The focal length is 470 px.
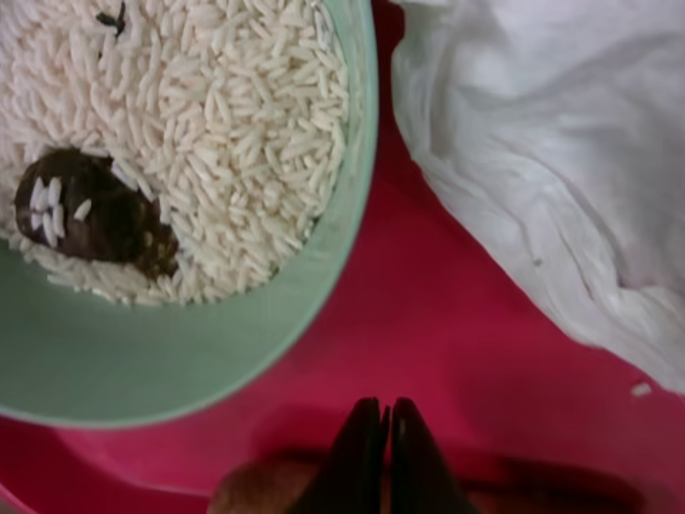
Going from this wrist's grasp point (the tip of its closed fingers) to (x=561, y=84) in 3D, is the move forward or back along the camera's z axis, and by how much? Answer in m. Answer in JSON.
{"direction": "back", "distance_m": 0.022}

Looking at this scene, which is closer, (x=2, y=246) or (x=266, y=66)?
(x=266, y=66)

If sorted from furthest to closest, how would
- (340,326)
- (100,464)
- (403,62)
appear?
(100,464), (340,326), (403,62)

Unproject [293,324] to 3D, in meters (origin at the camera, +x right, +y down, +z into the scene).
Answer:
(-0.009, 0.013, 0.088)

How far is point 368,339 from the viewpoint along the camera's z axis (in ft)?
0.416

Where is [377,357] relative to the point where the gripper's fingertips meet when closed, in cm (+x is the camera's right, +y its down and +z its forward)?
(0.1, -0.6, 3.3)

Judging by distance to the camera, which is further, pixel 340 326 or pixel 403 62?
pixel 340 326

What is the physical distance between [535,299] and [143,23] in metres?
0.105

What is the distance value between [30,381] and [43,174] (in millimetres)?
43

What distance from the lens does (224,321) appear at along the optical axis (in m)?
0.107

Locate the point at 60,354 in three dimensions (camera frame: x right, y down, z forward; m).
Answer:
(-0.062, 0.022, 0.108)

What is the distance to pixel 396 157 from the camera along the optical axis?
0.110 meters

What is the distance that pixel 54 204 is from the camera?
0.100 metres

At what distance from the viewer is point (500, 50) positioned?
0.236ft

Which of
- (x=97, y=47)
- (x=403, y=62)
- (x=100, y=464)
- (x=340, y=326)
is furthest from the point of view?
(x=100, y=464)

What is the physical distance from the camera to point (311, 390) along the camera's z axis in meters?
0.136

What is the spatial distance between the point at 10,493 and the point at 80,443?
2.1 cm

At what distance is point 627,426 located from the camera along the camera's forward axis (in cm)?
11.9

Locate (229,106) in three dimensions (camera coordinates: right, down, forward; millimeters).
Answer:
(-24, -32, 100)

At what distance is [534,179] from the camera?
0.090 metres

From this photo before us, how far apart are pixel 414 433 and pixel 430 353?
5.2 cm

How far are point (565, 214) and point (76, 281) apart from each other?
116mm

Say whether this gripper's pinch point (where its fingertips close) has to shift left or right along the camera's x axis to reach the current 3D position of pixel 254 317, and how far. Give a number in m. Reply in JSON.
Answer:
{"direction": "left", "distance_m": 0.027}

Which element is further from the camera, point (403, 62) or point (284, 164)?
point (284, 164)

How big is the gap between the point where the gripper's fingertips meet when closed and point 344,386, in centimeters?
3.9

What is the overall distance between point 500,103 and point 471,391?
0.080 m

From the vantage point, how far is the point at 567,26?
6.7cm
